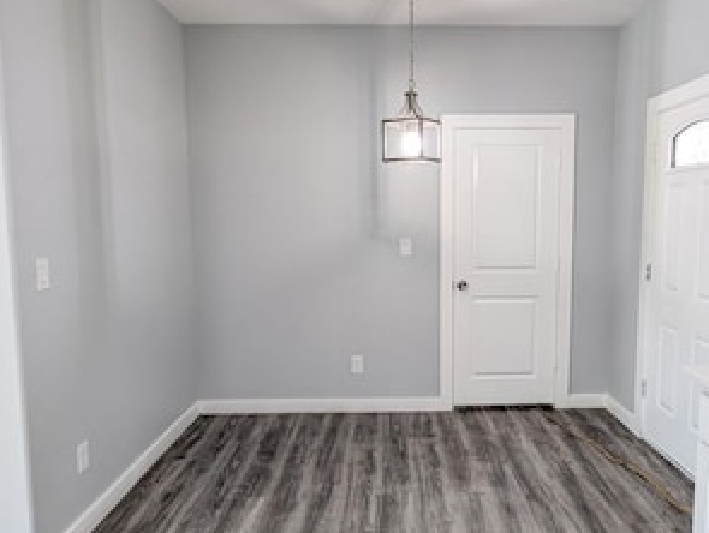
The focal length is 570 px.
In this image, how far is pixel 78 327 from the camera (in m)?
2.62

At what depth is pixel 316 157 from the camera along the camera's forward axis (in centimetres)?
392

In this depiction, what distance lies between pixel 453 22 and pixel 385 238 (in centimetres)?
150

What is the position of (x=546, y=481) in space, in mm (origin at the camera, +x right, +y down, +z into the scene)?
(1045, 1148, 2908)

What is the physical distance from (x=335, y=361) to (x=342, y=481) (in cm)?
113

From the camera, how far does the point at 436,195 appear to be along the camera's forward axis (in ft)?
12.7

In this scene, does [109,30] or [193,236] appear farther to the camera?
[193,236]

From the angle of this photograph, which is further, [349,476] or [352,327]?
[352,327]

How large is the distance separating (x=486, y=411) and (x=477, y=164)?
174 cm

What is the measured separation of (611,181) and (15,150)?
11.2 ft

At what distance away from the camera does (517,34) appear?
147 inches

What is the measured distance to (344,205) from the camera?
3946 millimetres

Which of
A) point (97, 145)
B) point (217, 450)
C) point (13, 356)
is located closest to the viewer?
point (13, 356)

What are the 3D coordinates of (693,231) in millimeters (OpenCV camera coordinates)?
(1782, -182, 2778)

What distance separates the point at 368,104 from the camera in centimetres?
386

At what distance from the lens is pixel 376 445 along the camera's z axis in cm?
348

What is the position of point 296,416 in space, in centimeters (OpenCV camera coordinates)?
(-37, 106, 403)

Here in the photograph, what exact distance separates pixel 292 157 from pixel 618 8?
2282 mm

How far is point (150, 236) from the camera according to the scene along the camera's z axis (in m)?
3.40

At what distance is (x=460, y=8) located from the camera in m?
3.41

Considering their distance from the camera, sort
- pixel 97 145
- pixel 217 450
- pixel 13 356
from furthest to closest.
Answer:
pixel 217 450 → pixel 97 145 → pixel 13 356

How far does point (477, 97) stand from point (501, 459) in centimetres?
235
